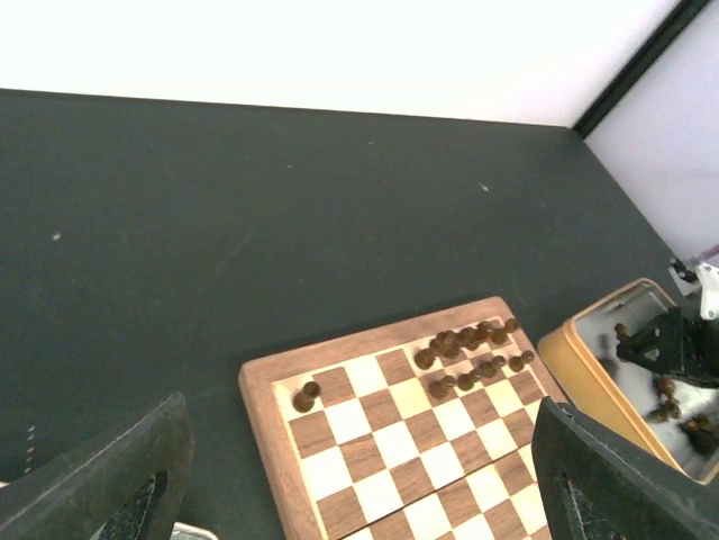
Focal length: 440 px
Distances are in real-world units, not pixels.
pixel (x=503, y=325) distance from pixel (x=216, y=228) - 12.0in.
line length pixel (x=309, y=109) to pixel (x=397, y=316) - 12.9in.
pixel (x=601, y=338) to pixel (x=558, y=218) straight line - 7.8in.
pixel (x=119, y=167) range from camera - 17.7in.
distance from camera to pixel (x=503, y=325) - 17.2in.
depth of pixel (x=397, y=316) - 17.9in.
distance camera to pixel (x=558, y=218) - 25.6in.
